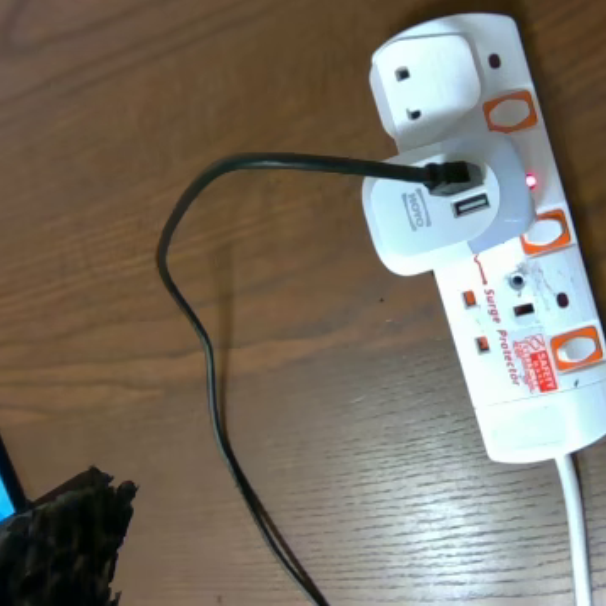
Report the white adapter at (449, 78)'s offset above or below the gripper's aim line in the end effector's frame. 59 millimetres up.
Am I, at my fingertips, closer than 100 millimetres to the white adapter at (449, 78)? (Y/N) N.
